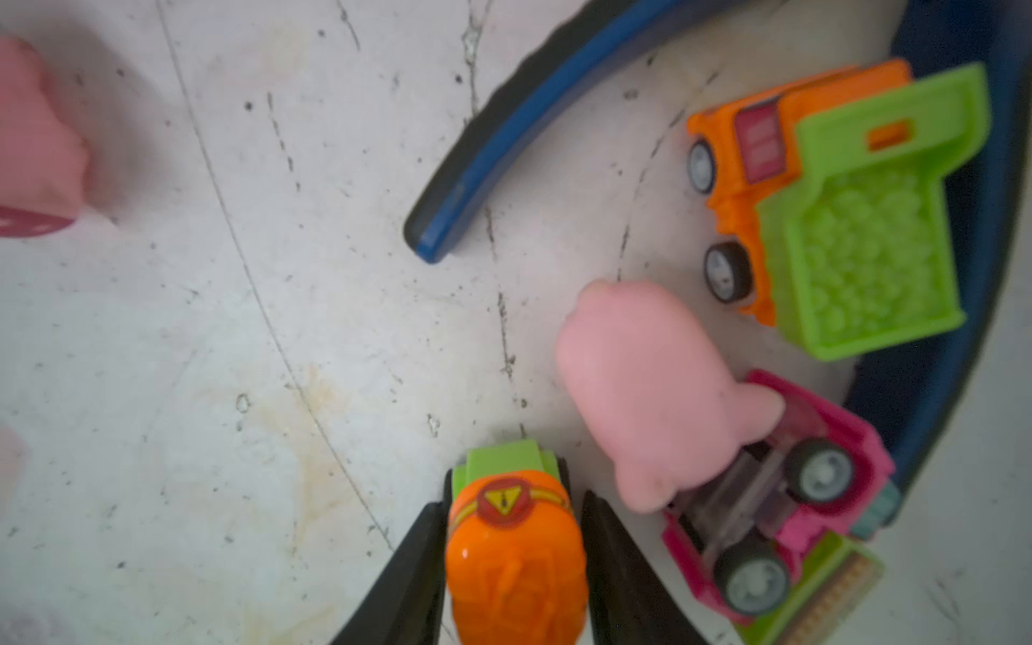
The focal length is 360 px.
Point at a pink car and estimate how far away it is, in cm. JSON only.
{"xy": [801, 482], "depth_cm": 6.6}
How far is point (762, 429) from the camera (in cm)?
6.7
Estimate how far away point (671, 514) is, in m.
0.091
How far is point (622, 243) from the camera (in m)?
0.087
